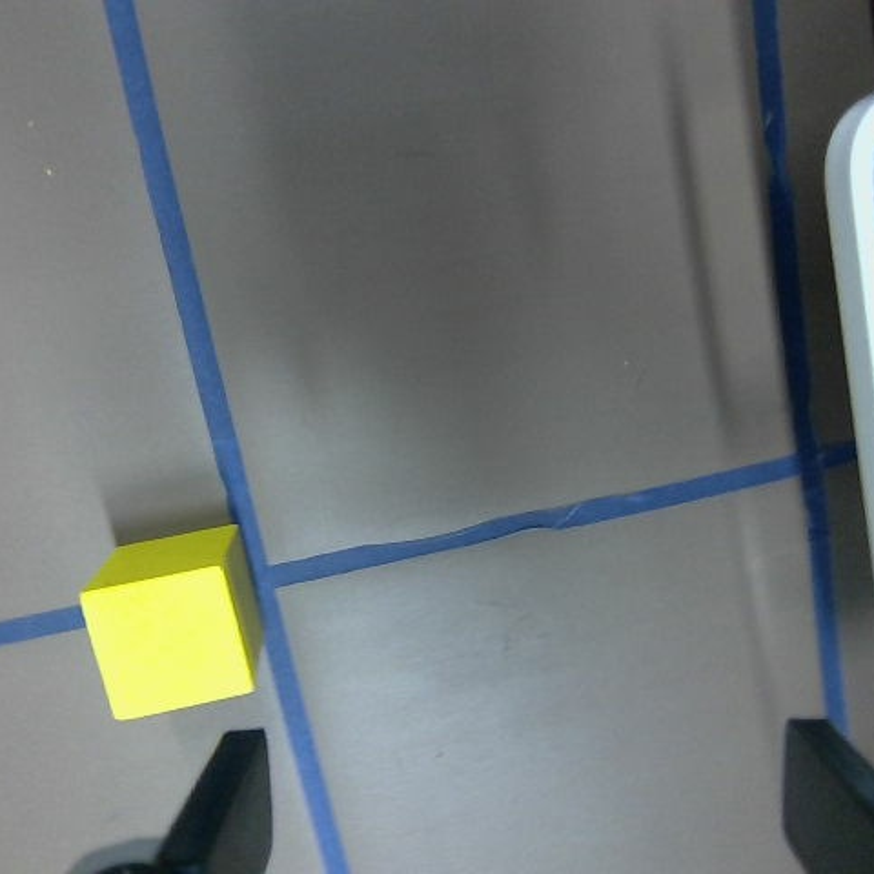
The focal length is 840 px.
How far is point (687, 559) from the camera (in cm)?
37.4
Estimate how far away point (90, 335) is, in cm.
32.4
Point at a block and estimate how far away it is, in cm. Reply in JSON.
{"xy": [172, 618], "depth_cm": 29.6}
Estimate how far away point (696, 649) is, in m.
0.384
